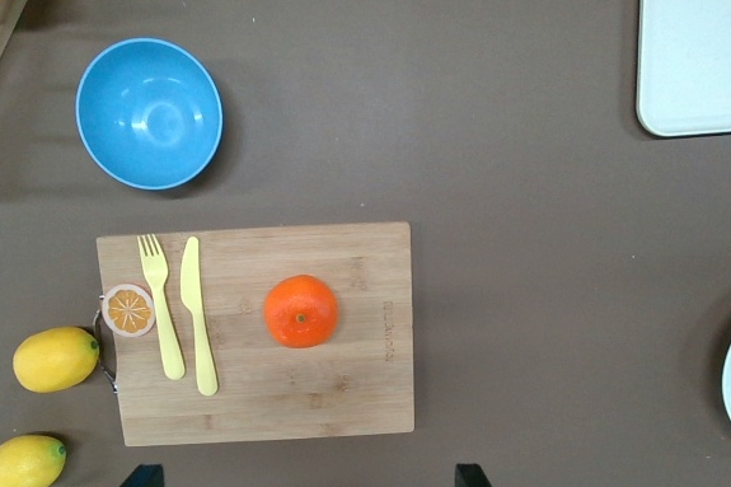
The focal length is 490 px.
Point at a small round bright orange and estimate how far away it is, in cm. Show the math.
Pixel: (303, 305)
Endpoints: (265, 311), (338, 311)
Size in pixels = 338 − 265 = 73 px
True size ≈ 7.3 cm
Distance = focal length × true size ÷ size in pixels = 490 × 7.3 ÷ 73 = 49.0 cm
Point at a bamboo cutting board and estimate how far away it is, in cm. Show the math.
Pixel: (347, 385)
Endpoints: (114, 340), (410, 327)
Size in pixels = √((410 − 114)² + (340 − 327)²) = 296 px
True size ≈ 32.2 cm
Distance = focal length × true size ÷ size in pixels = 490 × 32.2 ÷ 296 = 53.3 cm
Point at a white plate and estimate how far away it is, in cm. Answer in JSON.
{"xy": [692, 17], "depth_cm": 50.2}
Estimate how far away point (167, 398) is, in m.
0.546
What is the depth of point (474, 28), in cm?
50.0
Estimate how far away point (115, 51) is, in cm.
44.7
